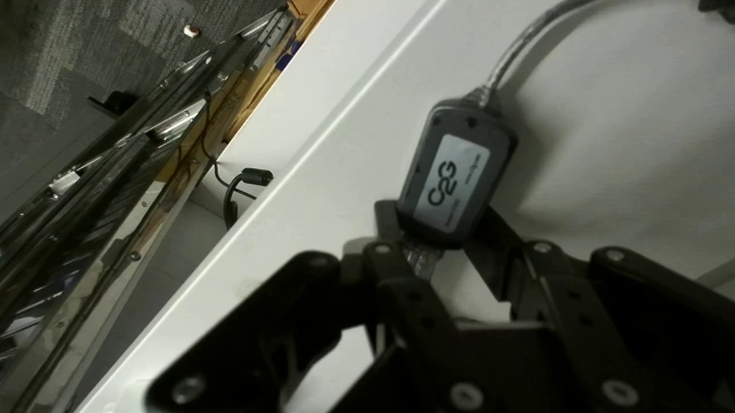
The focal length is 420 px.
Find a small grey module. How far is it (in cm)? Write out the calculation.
Location: (460, 161)
Edges: (428, 175), (472, 193)
Size in the image = √((472 - 428)² + (193 - 175)²) = 48 px
Actual size ≈ 1.7 cm
Depth = focal length × actual size / size in the image = 420 × 1.7 / 48 = 14.9 cm
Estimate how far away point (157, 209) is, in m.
0.48
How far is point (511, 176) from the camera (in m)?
0.17
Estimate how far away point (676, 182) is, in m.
0.17
